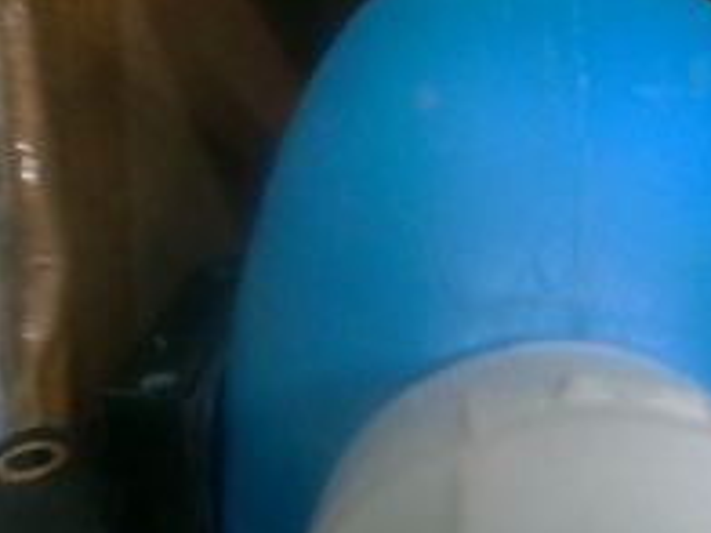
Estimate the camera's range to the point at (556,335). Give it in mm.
70
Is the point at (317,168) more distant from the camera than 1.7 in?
Yes.
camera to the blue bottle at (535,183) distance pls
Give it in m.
0.071
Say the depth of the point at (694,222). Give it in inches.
2.8
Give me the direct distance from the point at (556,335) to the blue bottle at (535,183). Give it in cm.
1.4
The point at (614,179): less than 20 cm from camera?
Yes.
